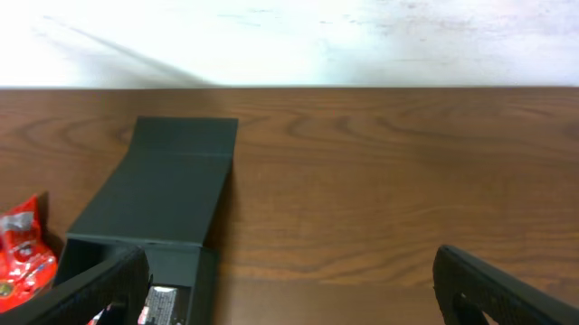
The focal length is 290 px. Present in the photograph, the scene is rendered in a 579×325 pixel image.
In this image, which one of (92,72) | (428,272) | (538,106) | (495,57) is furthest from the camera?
(92,72)

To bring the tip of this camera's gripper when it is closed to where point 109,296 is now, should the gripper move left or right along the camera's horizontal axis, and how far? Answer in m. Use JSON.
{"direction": "left", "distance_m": 0.045}

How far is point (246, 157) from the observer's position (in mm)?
526

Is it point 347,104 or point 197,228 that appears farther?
point 347,104

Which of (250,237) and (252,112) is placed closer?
(250,237)

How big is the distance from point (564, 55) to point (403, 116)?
0.27 m

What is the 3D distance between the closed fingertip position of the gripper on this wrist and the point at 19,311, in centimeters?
6.5

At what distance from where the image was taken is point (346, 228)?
467mm

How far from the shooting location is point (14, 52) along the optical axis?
1.843ft

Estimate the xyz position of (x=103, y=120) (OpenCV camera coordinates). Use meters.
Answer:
(-0.362, -0.080, 0.577)

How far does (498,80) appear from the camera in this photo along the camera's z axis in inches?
21.34

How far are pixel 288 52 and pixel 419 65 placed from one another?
23.6cm

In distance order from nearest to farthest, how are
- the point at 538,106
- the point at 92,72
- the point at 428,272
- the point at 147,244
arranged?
the point at 147,244 → the point at 428,272 → the point at 538,106 → the point at 92,72

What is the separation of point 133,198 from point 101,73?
30.5 centimetres

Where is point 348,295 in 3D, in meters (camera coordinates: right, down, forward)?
(0.091, 0.199, 0.430)

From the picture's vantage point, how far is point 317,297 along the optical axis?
0.43 metres

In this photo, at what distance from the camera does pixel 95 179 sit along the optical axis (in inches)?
20.81

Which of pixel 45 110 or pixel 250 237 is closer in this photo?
pixel 250 237

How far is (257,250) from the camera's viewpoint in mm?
463

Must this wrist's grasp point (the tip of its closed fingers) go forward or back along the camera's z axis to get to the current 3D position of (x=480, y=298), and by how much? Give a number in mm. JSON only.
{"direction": "back", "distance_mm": 22}

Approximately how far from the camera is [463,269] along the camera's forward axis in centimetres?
7.9

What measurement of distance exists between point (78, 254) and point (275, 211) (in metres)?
0.29

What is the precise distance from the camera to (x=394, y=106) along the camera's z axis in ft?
1.80

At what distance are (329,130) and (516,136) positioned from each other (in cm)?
32.5

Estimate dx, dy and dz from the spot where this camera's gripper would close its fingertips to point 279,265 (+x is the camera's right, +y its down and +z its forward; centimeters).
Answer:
(-1.2, 12.7, 35.7)

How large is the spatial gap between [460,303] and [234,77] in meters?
0.56

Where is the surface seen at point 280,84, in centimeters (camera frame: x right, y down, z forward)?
(-1.2, -15.4, 59.2)
